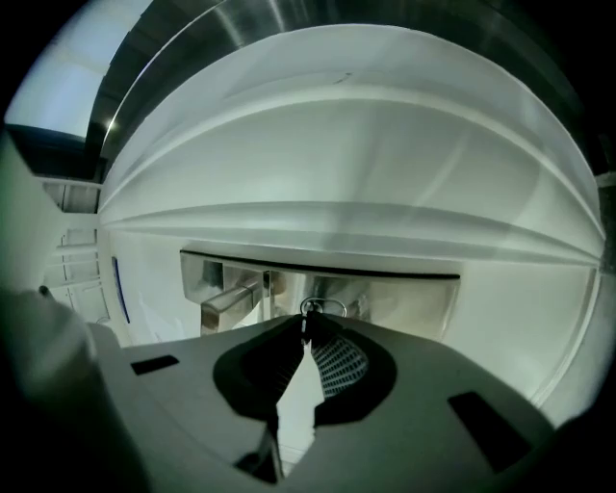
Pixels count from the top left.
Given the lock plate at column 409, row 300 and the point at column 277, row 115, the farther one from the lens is the lock plate at column 409, row 300.
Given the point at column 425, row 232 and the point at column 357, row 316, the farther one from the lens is the point at column 357, row 316.
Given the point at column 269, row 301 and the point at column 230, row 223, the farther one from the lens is the point at column 269, row 301.
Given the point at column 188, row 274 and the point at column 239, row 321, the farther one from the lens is the point at column 188, row 274.
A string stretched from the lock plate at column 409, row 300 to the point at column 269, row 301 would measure 122 mm.
